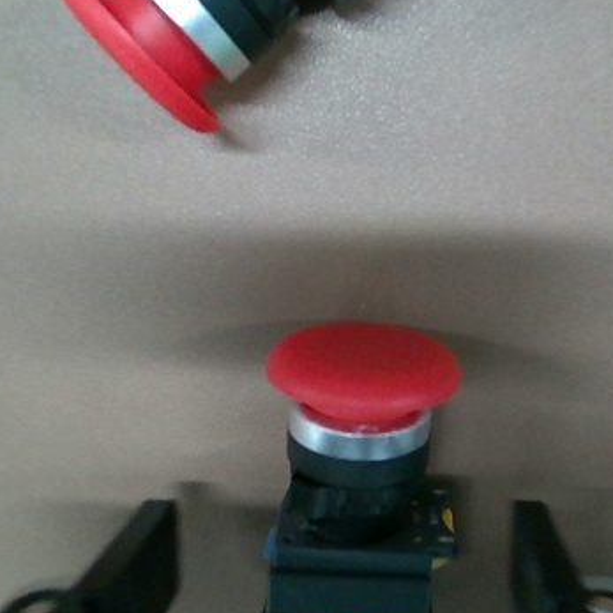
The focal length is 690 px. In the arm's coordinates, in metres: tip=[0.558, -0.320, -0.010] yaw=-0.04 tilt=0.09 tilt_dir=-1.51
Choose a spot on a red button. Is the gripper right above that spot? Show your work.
Red button: at (355, 500)
Spot straight below the gripper: (344, 526)
Error right in the image ≈ 0.004 m
Error up in the image ≈ 0.022 m
Image right, in the arm's axes = (cos(yaw), sin(yaw)) = (cos(-0.04), sin(-0.04)) = (0.999, -0.040)
Image up, in the arm's axes = (-sin(yaw), cos(yaw)) = (0.040, 0.999)
Move = error right × image right + error up × image up = 0.004 × (0.999, -0.040) + 0.022 × (0.040, 0.999) = (0.005, 0.022) m
New position = tip + move = (0.558, -0.320) + (0.005, 0.022) = (0.563, -0.298) m
Length of the move = √(0.005² + 0.022²) = 0.023 m
Lined up (within 0.02 m)? 0.023 ≥ 0.02, so no
